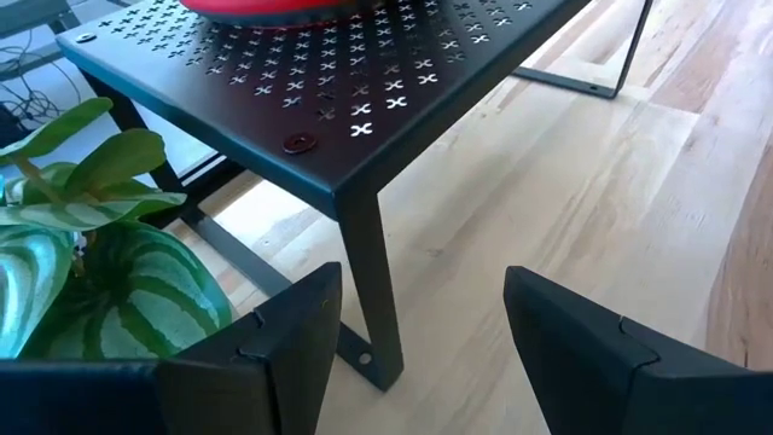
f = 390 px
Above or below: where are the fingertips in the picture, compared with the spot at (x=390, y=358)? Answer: above
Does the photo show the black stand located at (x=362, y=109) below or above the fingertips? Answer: above
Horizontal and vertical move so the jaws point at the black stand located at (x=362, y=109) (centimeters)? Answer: 1.9 left, then 4.6 up
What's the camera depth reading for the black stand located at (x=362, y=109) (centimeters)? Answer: 12.5
